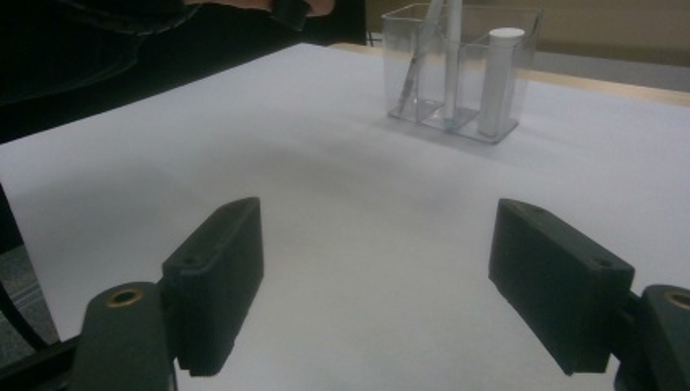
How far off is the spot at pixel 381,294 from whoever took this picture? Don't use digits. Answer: Twenty-one centimetres.
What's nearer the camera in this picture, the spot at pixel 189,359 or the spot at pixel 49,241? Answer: The spot at pixel 189,359.
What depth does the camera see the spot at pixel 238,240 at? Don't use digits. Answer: Eight centimetres.
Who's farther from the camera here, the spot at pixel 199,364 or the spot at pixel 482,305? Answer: The spot at pixel 482,305.
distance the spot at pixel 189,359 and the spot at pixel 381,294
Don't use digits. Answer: Fifteen centimetres.
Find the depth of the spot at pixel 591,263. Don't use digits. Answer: Seven centimetres.
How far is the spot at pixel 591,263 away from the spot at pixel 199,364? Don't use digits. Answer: Eight centimetres.
